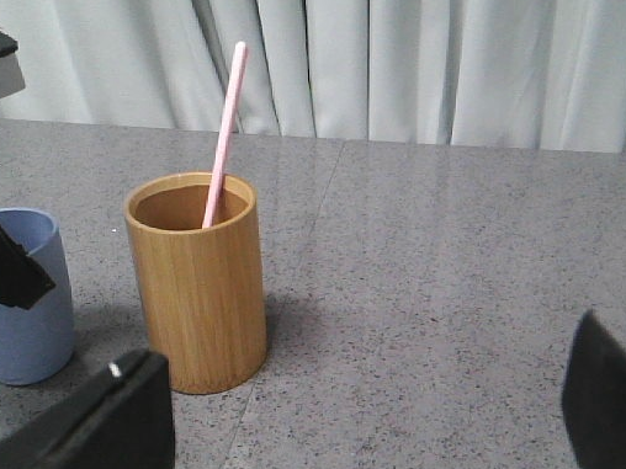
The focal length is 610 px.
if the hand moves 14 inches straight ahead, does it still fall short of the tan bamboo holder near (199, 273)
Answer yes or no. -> No.
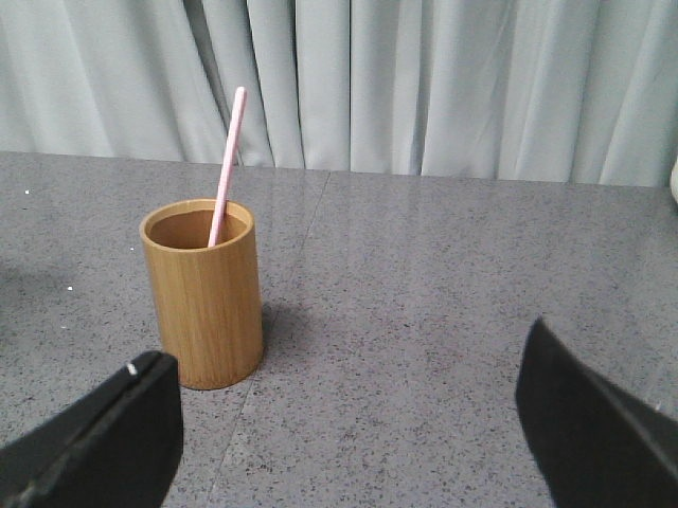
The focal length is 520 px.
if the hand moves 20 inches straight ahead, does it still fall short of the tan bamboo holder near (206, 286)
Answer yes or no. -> No.
